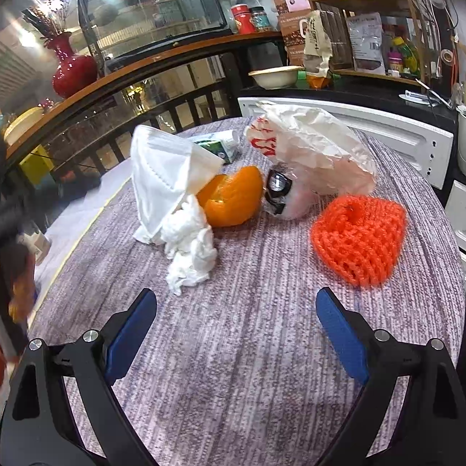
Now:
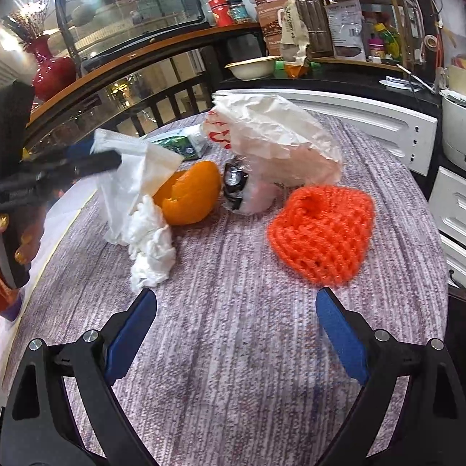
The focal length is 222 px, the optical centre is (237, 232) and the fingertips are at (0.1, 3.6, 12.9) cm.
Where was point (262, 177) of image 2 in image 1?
[303, 185]
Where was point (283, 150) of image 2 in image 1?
[327, 160]
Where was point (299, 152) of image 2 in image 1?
[340, 163]
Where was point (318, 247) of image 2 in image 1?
[360, 251]
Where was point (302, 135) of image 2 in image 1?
[343, 148]
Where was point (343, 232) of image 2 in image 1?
[382, 237]
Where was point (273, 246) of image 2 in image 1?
[317, 249]
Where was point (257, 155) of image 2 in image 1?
[301, 163]
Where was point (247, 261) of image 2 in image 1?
[288, 264]
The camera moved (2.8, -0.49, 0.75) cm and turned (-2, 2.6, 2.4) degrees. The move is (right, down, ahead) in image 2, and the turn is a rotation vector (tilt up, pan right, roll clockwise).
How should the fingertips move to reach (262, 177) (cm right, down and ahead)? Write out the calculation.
In image 1: (303, 185)
Lens distortion: too large to triangulate
Depth by eye ~ 17.6 cm
Right of the camera = (x - centre x) * depth / focal length = (262 - 237) * 17.6 / 222 = 2.0 cm
Down from the camera = (y - centre y) * depth / focal length = (177 - 232) * 17.6 / 222 = -4.4 cm
From the fingertips = (right, down, depth) - fingertips = (2.0, -4.4, 17.6) - (0.1, 3.6, 12.9) = (1.9, -8.0, 4.7) cm
Between the fingers? no
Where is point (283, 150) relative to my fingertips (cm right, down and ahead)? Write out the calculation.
In image 1: (327, 160)
Lens distortion: too large to triangulate
Depth by eye ~ 15.3 cm
Right of the camera ~ 3.4 cm
Down from the camera ~ -6.1 cm
From the fingertips = (right, down, depth) - fingertips = (3.4, -6.1, 15.3) - (0.1, 3.6, 12.9) = (3.3, -9.7, 2.4) cm
Between the fingers? no
